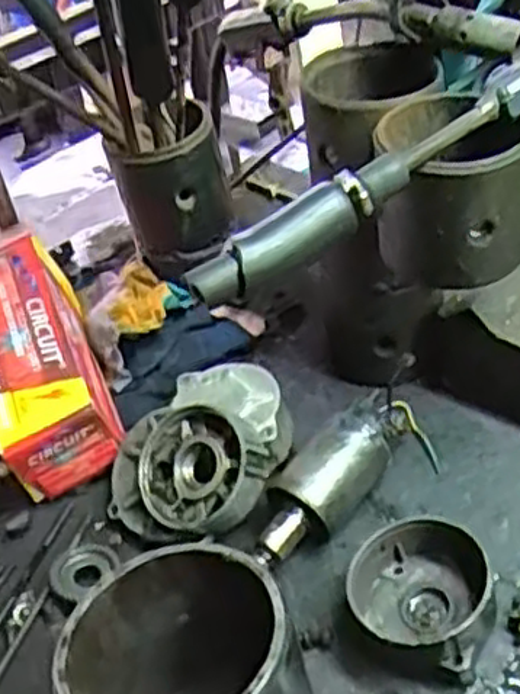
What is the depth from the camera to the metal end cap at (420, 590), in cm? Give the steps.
Edges: (426, 516), (426, 675)
Actual size across the view ~ 9.2 cm
Size in pixels = 675 - 516 = 159 px
Focal length ~ 900 px
Distance from the camera = focal length * actual size / size in pixels = 900 * 9.2 / 159 = 52.1 cm
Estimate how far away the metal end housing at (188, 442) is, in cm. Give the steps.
Edges: (118, 453), (290, 453)
Actual size across the view ~ 11.5 cm
Size in pixels = 290 - 118 = 172 px
Distance from the camera = focal length * actual size / size in pixels = 900 * 11.5 / 172 = 60.2 cm
